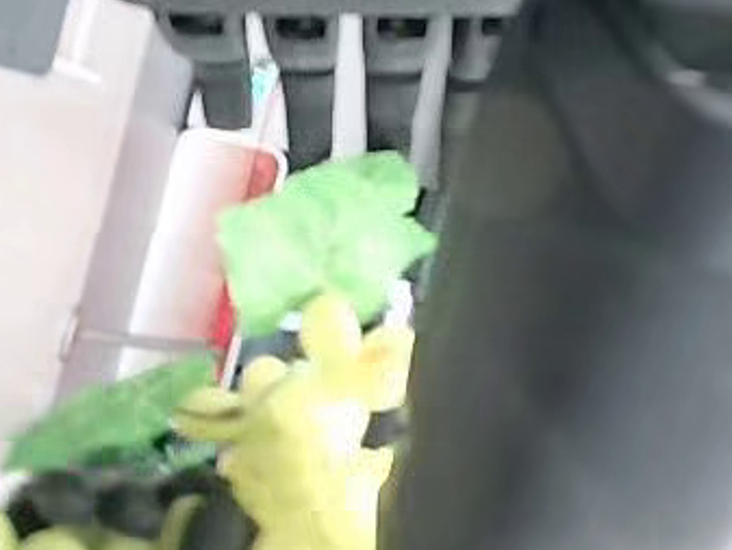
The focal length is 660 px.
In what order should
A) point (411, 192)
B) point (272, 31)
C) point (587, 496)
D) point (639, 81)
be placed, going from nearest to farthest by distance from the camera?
point (639, 81) < point (587, 496) < point (272, 31) < point (411, 192)

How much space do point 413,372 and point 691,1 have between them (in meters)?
0.056

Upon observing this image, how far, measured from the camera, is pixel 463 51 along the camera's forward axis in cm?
13.2

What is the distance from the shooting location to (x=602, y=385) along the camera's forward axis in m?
0.069

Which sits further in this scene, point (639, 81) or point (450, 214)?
point (450, 214)

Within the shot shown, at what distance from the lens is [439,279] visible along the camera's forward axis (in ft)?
0.277

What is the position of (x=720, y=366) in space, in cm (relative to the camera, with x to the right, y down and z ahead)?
(3.4, 0.8, 6.5)

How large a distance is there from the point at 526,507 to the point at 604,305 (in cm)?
3.0

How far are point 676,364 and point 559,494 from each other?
0.022 metres

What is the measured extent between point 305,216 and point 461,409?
0.382 feet

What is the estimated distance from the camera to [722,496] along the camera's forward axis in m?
0.076

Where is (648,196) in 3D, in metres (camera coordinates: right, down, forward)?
(0.024, -0.007, 0.057)

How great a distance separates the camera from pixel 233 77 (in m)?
0.146

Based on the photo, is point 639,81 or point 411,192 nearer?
point 639,81

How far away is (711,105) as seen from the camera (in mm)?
52

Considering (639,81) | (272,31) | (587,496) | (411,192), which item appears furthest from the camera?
(411,192)

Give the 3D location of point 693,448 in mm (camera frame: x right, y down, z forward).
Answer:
(34, 18, 71)

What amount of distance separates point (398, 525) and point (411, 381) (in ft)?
0.079

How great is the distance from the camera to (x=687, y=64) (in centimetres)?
5.7

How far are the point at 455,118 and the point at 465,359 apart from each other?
0.079 meters

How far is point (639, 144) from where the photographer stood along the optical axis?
56 mm

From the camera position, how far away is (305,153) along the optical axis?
192mm

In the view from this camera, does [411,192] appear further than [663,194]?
Yes
